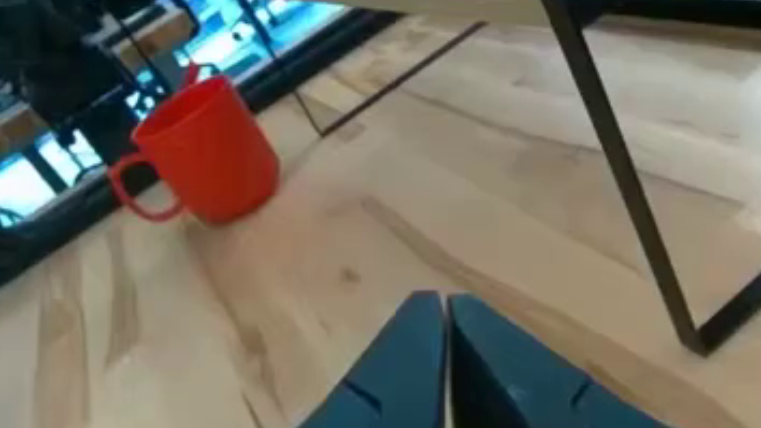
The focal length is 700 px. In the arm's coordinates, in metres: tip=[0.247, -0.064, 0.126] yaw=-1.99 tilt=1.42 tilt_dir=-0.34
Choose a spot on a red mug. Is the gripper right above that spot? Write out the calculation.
Red mug: pixel (203, 143)
Going straight down, the gripper lands: below the picture
Gap right in the picture: about -0.198 m
Gap up in the picture: about 0.374 m
Picture right, in the arm's axes = (cos(yaw), sin(yaw)) = (cos(-1.99), sin(-1.99)) = (-0.407, -0.913)
Picture up, in the arm's axes = (-sin(yaw), cos(yaw)) = (0.913, -0.407)
Move = gap right * picture right + gap up * picture up = -0.198 * (-0.407, -0.913) + 0.374 * (0.913, -0.407) = (0.422, 0.029) m
Target = tip + move = (0.247, -0.064) + (0.422, 0.029) = (0.669, -0.035) m
Distance to move = sqrt(0.422^2 + 0.029^2) = 0.423 m
Lined up (within 0.02 m)? 0.423 >= 0.02, so no
